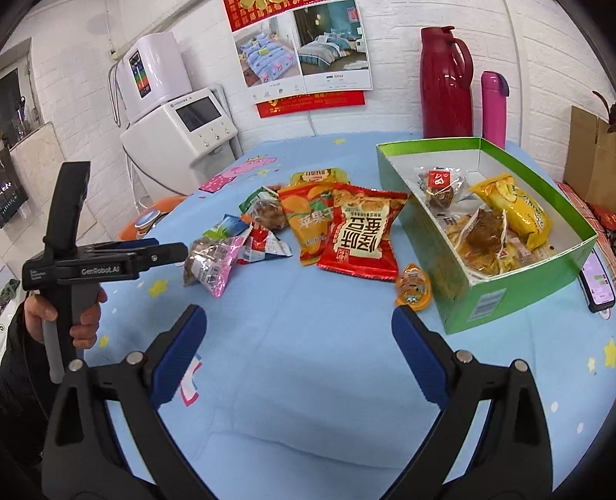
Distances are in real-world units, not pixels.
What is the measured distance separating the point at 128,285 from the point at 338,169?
16.30 inches

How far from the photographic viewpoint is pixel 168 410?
0.525ft

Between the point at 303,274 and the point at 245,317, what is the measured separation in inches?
3.09

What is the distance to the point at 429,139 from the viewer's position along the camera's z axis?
0.315 metres

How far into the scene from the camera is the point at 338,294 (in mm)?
229

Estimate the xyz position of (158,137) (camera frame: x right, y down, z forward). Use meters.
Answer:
(-0.474, -0.359, 0.651)

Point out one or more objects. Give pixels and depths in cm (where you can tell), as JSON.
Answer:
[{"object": "table", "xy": [308, 385], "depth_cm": 16.5}, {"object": "green box", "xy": [512, 296]}]

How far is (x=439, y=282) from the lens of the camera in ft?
0.573

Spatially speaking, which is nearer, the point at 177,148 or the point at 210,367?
the point at 210,367

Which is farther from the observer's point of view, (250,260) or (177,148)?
(177,148)

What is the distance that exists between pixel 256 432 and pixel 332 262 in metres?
0.185

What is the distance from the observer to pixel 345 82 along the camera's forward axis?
53.9 cm

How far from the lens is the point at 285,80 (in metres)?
0.594

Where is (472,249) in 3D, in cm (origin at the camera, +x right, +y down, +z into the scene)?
(16.4, 0.7, 17.7)

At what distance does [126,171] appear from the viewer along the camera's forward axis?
86.9cm

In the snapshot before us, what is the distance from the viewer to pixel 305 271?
26.5 centimetres

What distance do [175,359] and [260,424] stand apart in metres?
0.124

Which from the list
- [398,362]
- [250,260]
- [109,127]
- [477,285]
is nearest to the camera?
[477,285]
